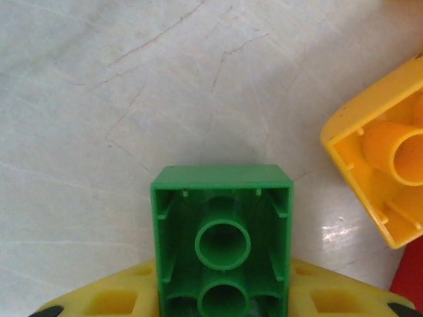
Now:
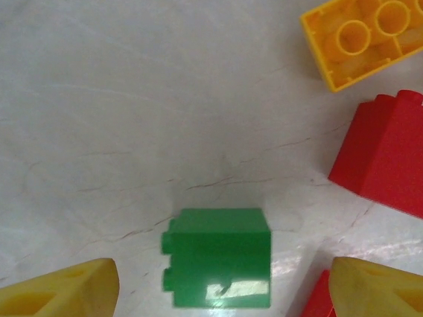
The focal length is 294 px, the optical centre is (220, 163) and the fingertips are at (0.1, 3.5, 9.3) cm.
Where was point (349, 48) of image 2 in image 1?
[409, 173]
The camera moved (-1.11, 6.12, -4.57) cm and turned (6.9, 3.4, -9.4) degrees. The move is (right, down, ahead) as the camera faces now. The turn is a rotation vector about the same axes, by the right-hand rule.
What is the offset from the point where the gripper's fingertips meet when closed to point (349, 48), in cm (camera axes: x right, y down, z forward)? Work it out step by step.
Same point in image 1: (409, 173)
Lens distortion: small
Corrected for the turn = (409, 173) rotated by (-6.9, -3.4, 9.4) degrees = (381, 237)
Parallax in y = 237 - 48 = 189 px
Pixels from centre = 237 - 163 = 74 px
Depth = (focal length · move down - pixels from centre · move ahead) / parallax = (294 · 6.12 - 74 · (-4.57)) / 189 = (1799.28 - (-338.18)) / 189 = 2137.46 / 189 = 11.3 cm
Right of the camera = (x - centre x) · depth / focal length = (349 - 220) · 11.3 / 294 = 5.0 cm
Down from the camera = (y - centre y) · depth / focal length = (48 - 163) · 11.3 / 294 = -4.4 cm
From the fingertips = (right, down, depth) - fingertips = (5.0, -4.4, 11.3) - (0.1, 3.5, 9.3) = (4.9, -7.9, 2.0) cm
Is that point where the fingertips would close? no
